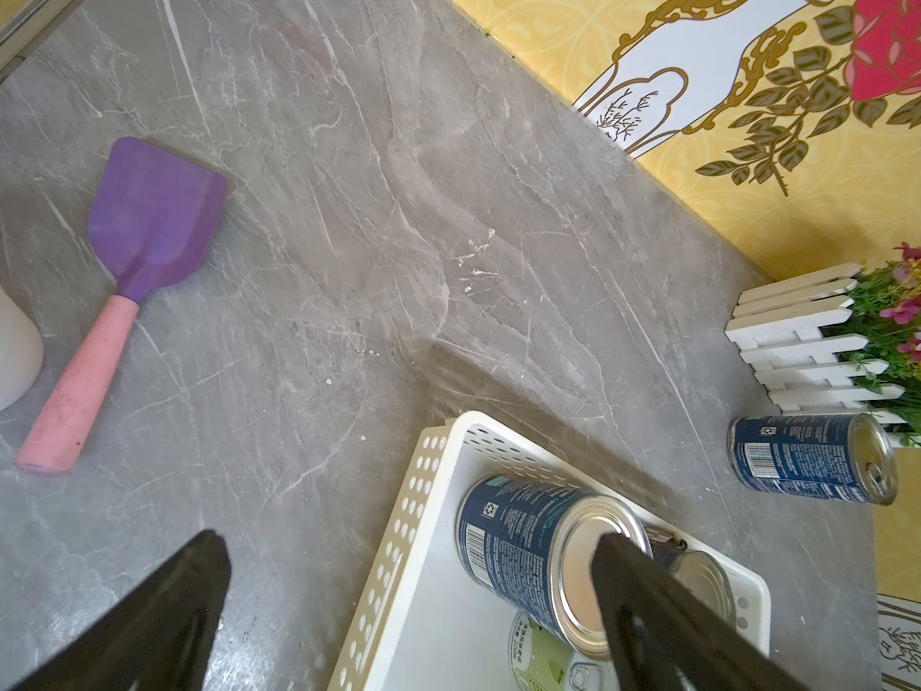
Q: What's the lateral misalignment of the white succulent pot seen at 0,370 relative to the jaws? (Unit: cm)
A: 19.2 centimeters left
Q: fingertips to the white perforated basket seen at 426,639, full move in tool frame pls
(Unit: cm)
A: 1.7 centimeters right; 24.0 centimeters down; 10.2 centimeters forward
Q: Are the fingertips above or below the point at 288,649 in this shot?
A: above
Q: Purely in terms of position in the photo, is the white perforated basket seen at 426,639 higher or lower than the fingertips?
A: lower
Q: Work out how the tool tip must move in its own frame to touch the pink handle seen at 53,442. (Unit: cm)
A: 18.9 centimeters left; 5.4 centimeters down; 9.9 centimeters forward
